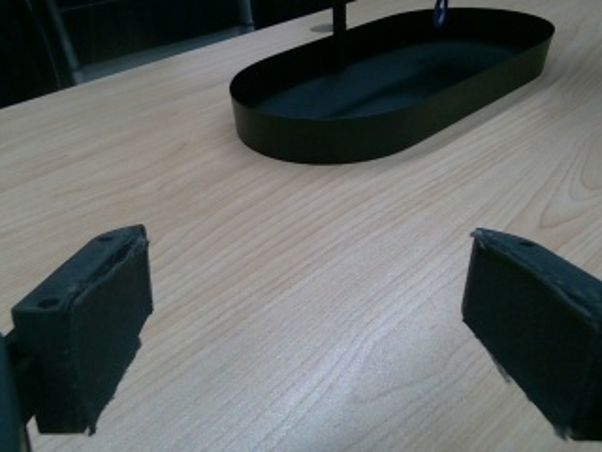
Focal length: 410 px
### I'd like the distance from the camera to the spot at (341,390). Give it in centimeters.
14.4cm.

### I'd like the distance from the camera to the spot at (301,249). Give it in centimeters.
20.3cm.

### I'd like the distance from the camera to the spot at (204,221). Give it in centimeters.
22.7cm.

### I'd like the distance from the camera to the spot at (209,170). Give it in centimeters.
27.2cm.

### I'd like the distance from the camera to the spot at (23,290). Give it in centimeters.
19.2cm.

